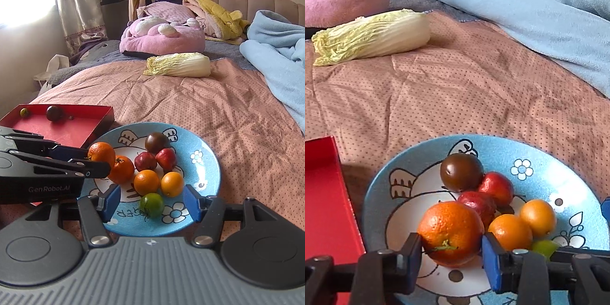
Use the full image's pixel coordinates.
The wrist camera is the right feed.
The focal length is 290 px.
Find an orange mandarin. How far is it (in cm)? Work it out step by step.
Position in the image: (451, 227)
Opposite edges: (432, 205), (470, 258)
Span in the image = sqrt((470 - 432)^2 + (258 - 205)^2) = 65 px
Actual span: about 3.6 cm
Distance from the camera = focal length * actual span / span in the image = 290 * 3.6 / 65 = 16.1 cm
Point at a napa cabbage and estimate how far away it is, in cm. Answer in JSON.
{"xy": [371, 37], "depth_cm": 43.5}
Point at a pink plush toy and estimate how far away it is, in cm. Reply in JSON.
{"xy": [309, 0], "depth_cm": 46.0}
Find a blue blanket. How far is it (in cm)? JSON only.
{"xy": [600, 27], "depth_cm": 43.0}
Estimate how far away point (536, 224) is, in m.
0.225
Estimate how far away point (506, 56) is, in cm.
50.1
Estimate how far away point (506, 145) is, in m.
0.298
